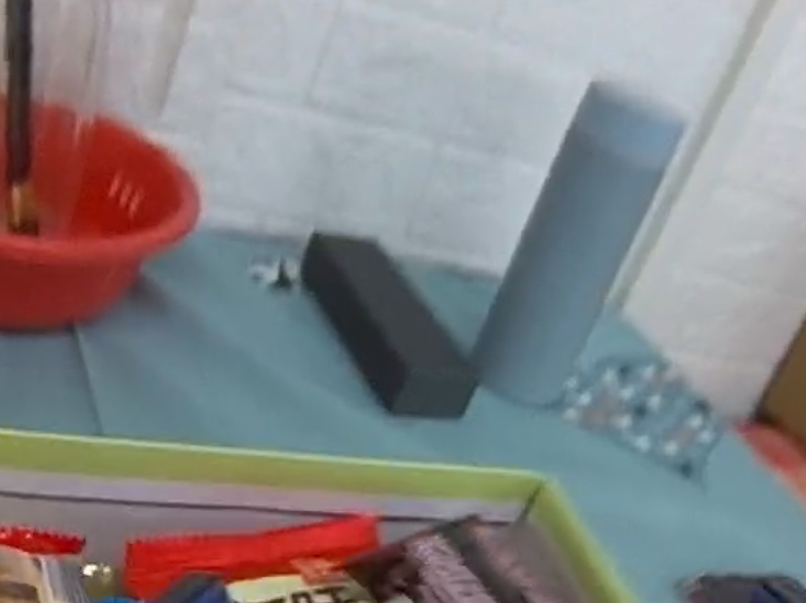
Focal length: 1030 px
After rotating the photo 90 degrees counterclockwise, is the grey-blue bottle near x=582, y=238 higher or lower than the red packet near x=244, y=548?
higher
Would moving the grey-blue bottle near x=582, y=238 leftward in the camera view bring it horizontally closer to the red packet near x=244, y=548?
yes
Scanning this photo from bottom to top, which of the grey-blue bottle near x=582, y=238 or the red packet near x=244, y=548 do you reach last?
the grey-blue bottle
